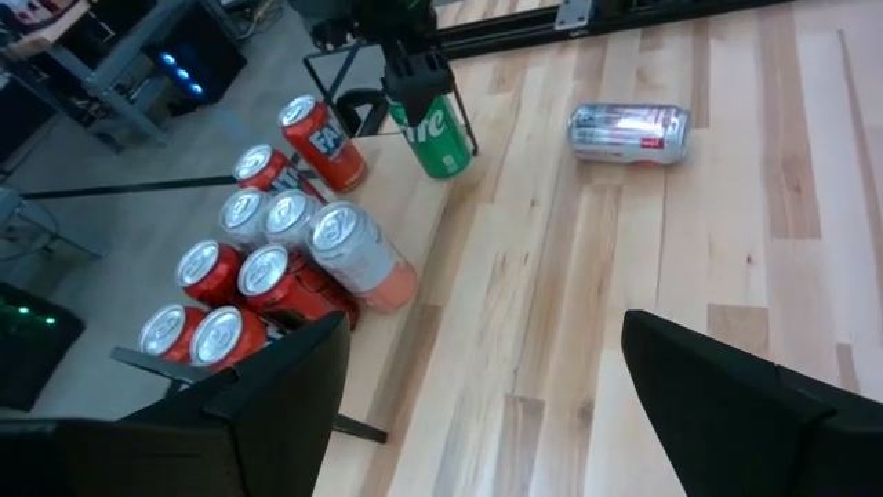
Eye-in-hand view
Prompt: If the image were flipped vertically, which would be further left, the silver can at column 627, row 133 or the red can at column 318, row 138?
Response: the red can

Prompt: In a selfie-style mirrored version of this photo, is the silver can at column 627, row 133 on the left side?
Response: yes

